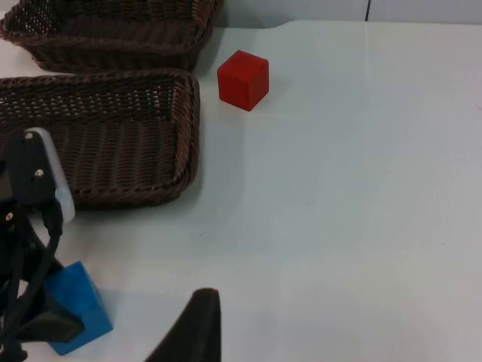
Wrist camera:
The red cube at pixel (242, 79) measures 7.4 cm across.
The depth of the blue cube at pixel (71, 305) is 37.6 cm.
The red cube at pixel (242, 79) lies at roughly 55.9 cm from the camera.
